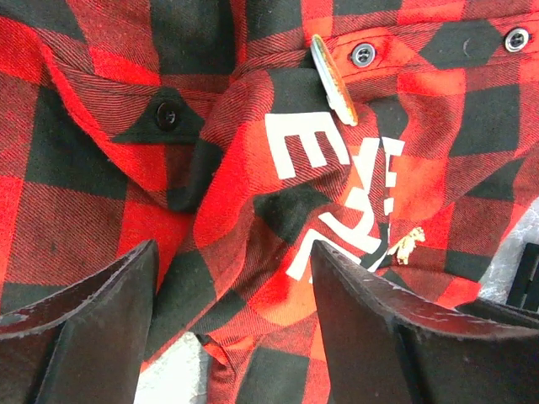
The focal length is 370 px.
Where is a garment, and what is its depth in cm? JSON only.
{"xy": [98, 125], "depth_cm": 14.6}
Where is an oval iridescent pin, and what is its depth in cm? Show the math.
Location: (338, 96)
Edges: (313, 35), (349, 124)
Size in the image = sqrt((349 - 313)^2 + (124 - 35)^2) = 96 px
Physical size ≈ 4.1 cm
Distance from the camera = focal length * physical size / size in the image = 370 * 4.1 / 96 = 15.8 cm
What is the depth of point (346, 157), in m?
0.150
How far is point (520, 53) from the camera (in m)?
0.196
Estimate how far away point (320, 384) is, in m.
0.208
